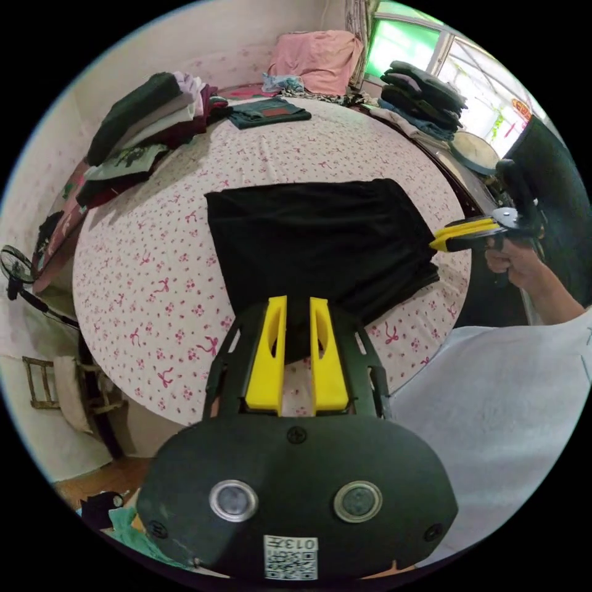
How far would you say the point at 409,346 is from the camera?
0.873 feet

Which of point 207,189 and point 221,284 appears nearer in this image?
point 221,284

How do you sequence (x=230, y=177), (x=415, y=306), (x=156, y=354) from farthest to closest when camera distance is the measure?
1. (x=230, y=177)
2. (x=415, y=306)
3. (x=156, y=354)

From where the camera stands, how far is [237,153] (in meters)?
0.38

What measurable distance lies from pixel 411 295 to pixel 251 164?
494mm

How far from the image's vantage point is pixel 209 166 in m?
0.36

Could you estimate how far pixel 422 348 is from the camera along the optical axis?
26.6cm

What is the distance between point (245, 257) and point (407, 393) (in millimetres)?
359

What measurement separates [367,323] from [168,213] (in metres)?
0.49

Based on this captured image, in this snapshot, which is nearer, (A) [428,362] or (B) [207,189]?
(A) [428,362]

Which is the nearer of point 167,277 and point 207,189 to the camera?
point 167,277

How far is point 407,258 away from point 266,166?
1.326 ft

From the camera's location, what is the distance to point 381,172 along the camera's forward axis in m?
0.39

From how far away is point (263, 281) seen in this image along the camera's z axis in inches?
10.64

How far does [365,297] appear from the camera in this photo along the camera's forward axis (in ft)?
0.89

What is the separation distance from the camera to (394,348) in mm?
265

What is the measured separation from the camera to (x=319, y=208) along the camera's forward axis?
1.039 feet

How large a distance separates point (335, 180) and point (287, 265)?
0.28m

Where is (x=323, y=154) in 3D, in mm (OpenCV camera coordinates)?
(70, -424, 397)

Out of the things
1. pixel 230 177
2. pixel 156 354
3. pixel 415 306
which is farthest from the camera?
pixel 230 177

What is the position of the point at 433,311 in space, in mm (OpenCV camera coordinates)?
(269, 22, 287)

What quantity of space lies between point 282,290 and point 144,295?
277mm

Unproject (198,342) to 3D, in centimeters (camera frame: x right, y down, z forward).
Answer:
(-16.3, 6.7, 24.7)
